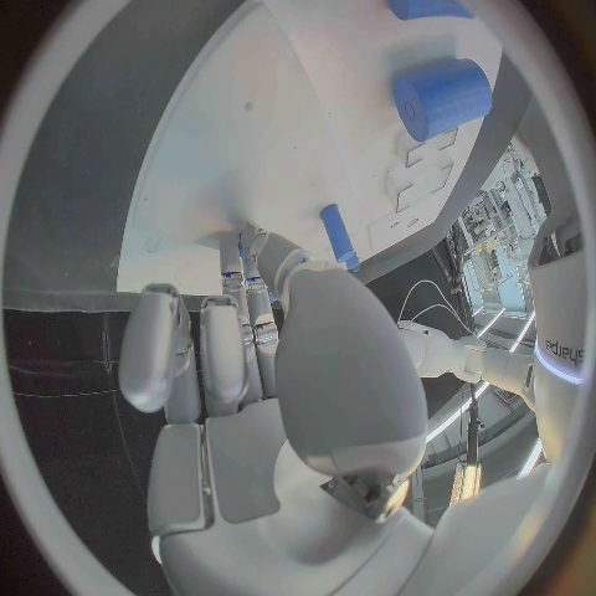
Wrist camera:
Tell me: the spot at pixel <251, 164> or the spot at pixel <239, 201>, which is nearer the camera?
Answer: The spot at pixel <251, 164> is the nearer one.
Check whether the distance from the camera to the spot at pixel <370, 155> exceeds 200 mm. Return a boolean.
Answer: false
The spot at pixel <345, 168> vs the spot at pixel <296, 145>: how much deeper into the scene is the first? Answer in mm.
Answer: Depth difference is 27 mm.
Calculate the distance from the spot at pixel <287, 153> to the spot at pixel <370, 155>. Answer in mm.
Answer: I get 69 mm.
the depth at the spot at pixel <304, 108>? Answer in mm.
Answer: 66 mm, roughly.
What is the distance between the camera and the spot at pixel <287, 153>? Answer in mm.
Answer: About 88 mm.
